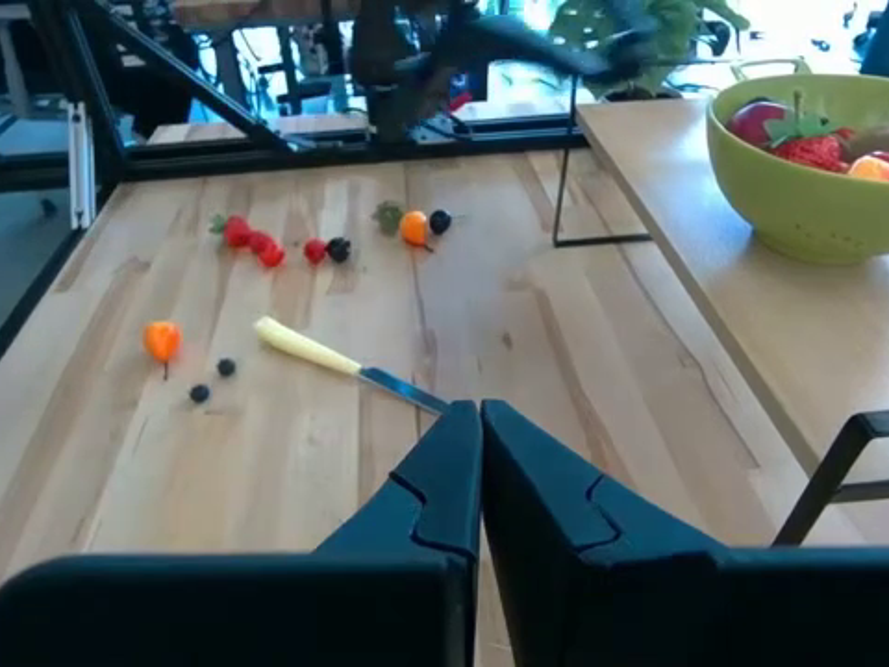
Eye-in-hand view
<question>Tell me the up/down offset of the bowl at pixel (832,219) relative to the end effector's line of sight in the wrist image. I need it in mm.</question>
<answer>Up by 5 mm.</answer>
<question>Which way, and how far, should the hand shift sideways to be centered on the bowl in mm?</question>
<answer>Right by 181 mm.</answer>
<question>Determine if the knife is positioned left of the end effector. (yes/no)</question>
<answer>Yes.</answer>
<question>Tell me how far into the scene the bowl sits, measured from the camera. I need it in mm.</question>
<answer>285 mm.</answer>
